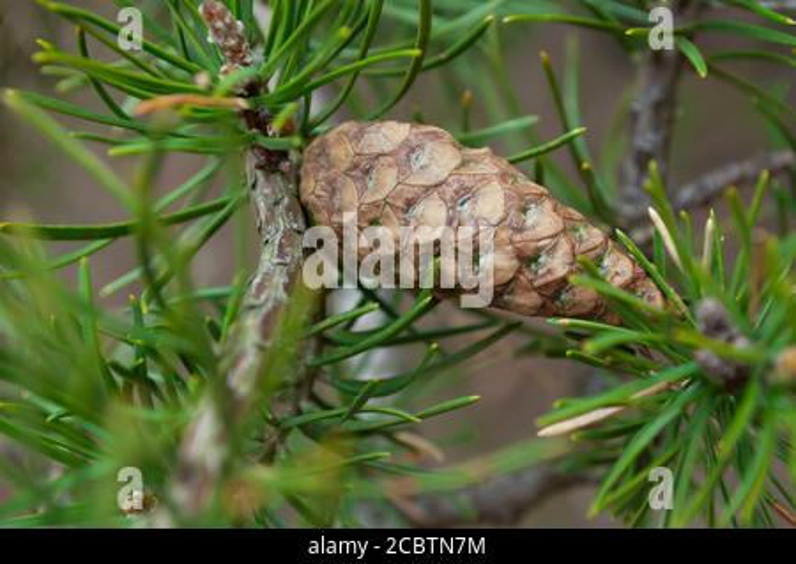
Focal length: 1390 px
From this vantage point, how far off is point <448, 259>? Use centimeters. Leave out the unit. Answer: 17.1
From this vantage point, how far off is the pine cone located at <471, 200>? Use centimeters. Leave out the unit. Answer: 17.3
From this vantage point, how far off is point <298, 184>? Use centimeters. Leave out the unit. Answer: 18.2
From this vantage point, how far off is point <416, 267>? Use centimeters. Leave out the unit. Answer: 17.2
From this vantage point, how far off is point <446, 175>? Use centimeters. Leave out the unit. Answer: 17.4
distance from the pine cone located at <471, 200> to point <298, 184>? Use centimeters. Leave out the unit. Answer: 2.4
